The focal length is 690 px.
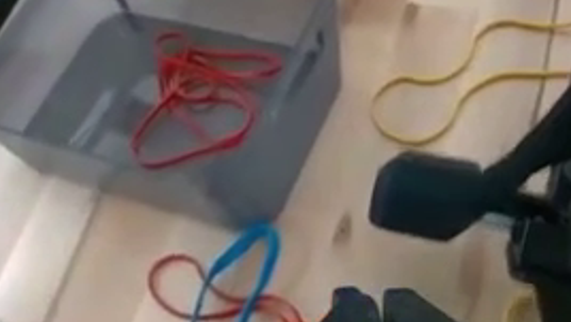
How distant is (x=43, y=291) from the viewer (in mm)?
371

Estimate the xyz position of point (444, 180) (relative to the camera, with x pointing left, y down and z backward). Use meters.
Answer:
(-0.059, 0.007, -0.254)

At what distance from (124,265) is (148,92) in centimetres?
11.1

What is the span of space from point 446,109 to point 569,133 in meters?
0.15

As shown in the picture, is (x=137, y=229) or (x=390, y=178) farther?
(x=137, y=229)

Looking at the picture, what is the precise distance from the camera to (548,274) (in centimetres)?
25.3

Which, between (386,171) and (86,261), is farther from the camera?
(86,261)

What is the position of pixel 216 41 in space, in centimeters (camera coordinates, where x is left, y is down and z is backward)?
(4.2, -7.4, -43.5)

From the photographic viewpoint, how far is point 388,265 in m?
0.34

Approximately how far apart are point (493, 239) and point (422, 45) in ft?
0.42

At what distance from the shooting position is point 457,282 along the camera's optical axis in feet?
1.06

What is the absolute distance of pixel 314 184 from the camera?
0.37 metres

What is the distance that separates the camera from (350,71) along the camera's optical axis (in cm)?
40.5

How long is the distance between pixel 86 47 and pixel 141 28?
0.04m

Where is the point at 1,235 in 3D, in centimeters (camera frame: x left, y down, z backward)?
(16.1, 4.3, -39.7)

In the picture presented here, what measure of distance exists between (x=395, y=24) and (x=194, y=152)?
5.57 inches

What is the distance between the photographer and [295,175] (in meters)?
0.37

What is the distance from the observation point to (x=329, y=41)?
358 mm

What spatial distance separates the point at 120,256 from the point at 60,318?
0.143ft

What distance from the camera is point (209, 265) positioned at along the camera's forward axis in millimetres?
358

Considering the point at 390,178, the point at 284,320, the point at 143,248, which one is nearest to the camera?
the point at 390,178

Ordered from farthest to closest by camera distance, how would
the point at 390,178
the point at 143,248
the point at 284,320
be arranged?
the point at 143,248 → the point at 284,320 → the point at 390,178

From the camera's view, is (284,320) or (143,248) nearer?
(284,320)
